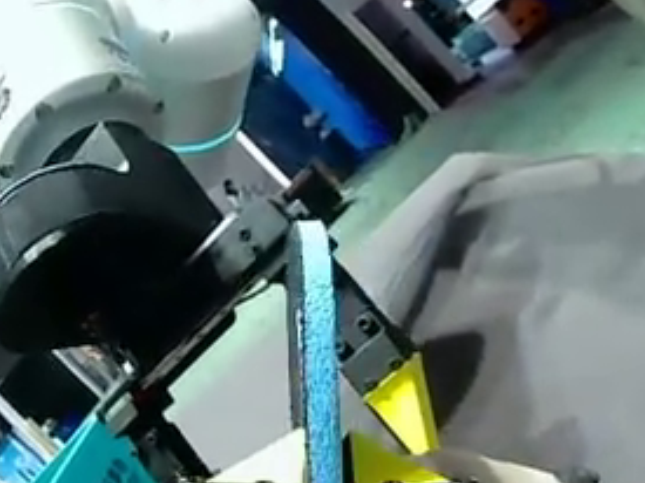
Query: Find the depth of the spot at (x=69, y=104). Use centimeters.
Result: That's 19 cm.
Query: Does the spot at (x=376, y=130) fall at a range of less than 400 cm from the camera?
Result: No.
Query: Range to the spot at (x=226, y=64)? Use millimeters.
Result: Maybe 301 mm.
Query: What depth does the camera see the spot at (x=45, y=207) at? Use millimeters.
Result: 130 mm from the camera.
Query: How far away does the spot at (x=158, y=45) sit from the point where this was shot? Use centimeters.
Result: 27 cm, roughly.
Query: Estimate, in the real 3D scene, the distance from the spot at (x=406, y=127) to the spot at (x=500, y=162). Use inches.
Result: approx 219 in
